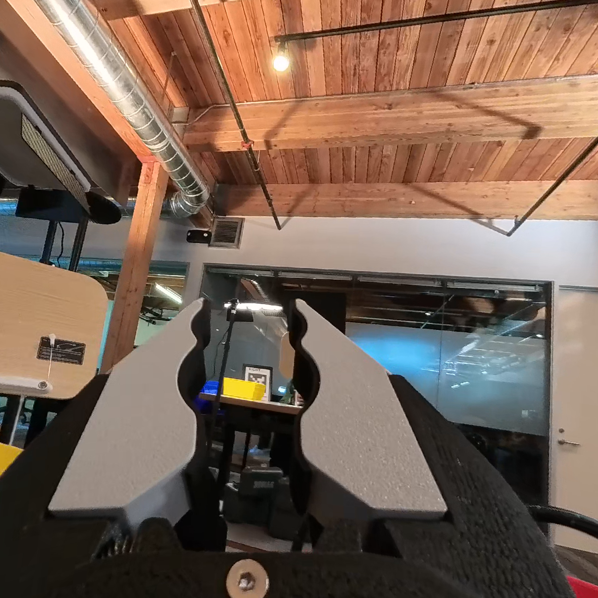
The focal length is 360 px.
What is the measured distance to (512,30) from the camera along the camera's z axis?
8.929 ft

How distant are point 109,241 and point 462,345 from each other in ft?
14.587

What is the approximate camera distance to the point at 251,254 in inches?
173.74

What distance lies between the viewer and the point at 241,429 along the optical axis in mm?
1736

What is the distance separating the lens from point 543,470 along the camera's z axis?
351.8 cm

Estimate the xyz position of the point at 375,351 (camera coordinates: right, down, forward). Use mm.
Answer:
(792, 598, 4015)

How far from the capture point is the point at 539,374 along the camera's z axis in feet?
12.364

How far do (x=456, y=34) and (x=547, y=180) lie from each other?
2.068m

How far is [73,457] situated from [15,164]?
0.980m

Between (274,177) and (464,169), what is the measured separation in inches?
78.51

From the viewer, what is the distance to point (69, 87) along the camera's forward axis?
250.3 cm

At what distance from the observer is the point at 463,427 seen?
368.1 centimetres

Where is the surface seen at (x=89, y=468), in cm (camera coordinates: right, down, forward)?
(-4.1, 3.3, 6.2)

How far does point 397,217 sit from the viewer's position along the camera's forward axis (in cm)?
431.4

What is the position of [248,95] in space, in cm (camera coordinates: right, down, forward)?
(-48.2, -175.7, 329.5)

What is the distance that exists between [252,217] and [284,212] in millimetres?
420

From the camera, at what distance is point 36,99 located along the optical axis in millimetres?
2238
